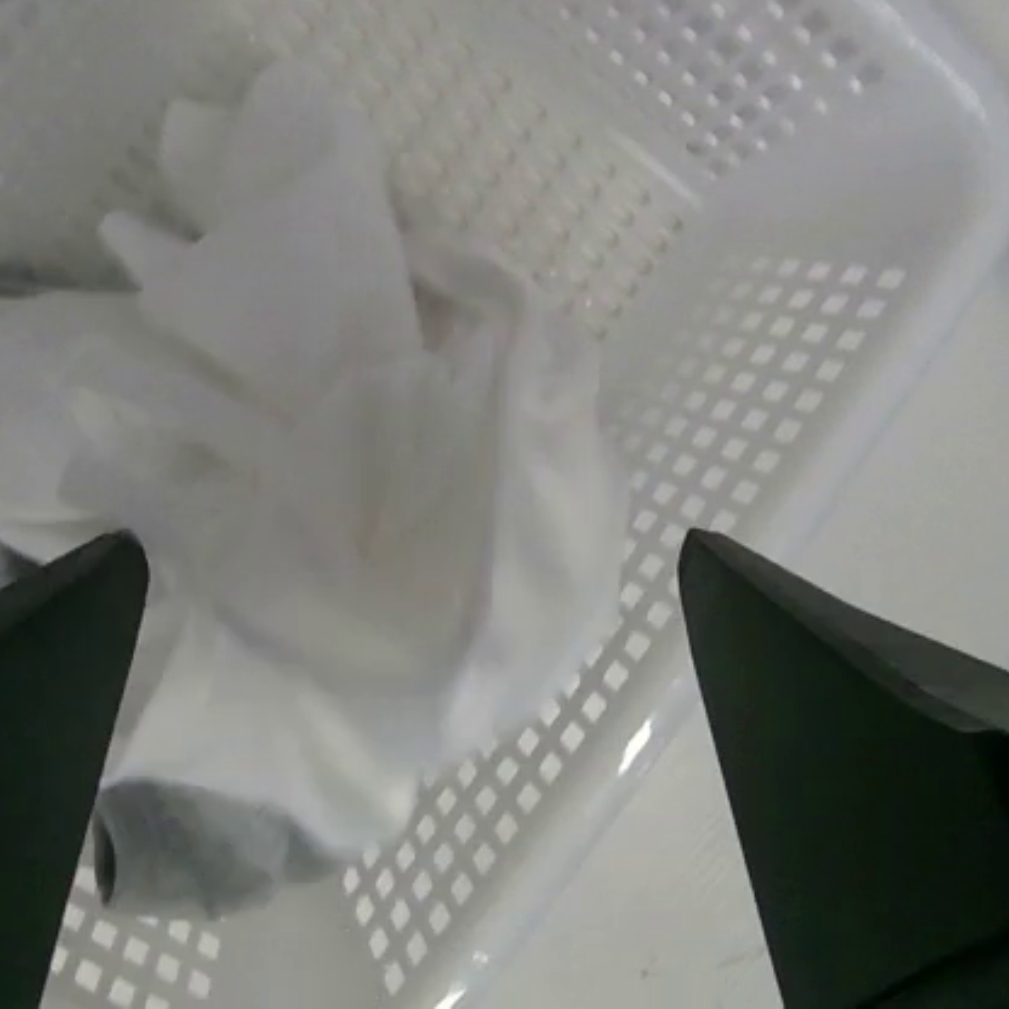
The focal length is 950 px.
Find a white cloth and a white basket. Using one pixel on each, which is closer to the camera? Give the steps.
White cloth: pixel (335, 415), depth ~ 24.5 cm
White basket: pixel (653, 73), depth ~ 30.5 cm
Depths: 24.5 < 30.5
Closer: white cloth
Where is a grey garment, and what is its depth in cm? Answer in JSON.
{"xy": [190, 852], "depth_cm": 27.5}
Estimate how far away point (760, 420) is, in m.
0.28
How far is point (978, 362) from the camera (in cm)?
37.3
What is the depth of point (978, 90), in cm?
24.8
